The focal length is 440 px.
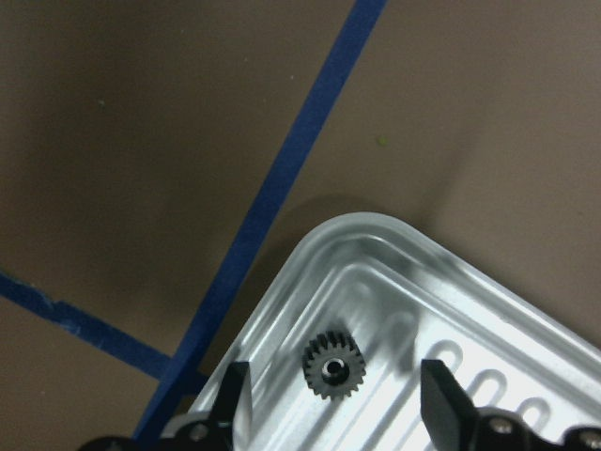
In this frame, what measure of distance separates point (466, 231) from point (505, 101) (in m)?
0.053

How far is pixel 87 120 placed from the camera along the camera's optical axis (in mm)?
166

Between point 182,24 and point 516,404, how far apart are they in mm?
194

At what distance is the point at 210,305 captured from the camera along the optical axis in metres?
0.170

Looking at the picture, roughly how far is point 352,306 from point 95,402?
0.353ft

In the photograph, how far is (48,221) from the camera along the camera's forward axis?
16.8cm

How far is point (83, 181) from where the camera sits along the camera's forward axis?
16.7cm

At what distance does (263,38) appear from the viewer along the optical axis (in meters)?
0.163

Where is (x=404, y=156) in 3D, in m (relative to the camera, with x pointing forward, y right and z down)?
(0.168, 0.039, -0.026)

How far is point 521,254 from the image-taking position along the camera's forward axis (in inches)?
6.72

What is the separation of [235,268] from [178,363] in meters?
0.044

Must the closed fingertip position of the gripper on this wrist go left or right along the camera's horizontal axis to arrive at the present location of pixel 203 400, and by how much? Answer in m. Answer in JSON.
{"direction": "left", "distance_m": 0.050}

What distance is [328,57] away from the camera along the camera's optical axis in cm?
16.5

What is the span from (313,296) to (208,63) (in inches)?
3.80

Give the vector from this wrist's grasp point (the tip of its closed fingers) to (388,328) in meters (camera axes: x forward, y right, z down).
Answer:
(0.010, 0.022, -0.018)

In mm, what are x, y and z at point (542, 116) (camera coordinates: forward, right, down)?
(169, 93, -43)

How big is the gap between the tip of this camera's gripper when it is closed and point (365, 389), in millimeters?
18

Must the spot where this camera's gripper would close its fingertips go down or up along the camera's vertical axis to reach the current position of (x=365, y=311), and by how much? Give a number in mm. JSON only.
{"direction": "up", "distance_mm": 24}

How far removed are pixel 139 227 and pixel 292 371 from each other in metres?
0.081

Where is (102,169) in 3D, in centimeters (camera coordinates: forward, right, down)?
(16.7, -7.6, -2.1)

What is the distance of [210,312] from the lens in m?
0.170

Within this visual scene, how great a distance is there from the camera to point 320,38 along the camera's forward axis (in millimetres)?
163
